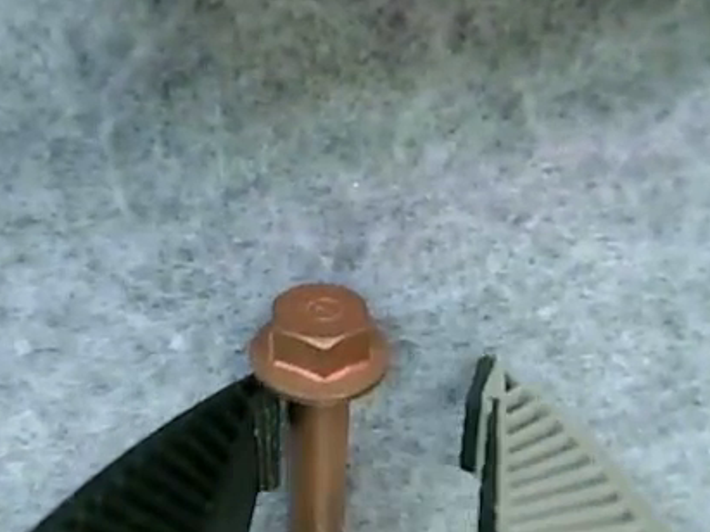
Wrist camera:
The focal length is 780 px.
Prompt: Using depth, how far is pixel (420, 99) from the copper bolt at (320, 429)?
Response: around 4.8 cm

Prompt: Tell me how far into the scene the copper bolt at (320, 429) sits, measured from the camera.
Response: around 11.2 cm

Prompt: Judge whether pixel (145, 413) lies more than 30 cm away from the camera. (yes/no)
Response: no

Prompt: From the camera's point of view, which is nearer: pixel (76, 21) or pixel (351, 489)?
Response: pixel (76, 21)

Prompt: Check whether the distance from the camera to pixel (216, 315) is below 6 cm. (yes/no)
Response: no

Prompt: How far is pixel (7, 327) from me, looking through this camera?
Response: around 11.2 cm

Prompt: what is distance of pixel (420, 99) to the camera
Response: around 9.7 cm

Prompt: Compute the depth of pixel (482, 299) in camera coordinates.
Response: around 11.2 cm

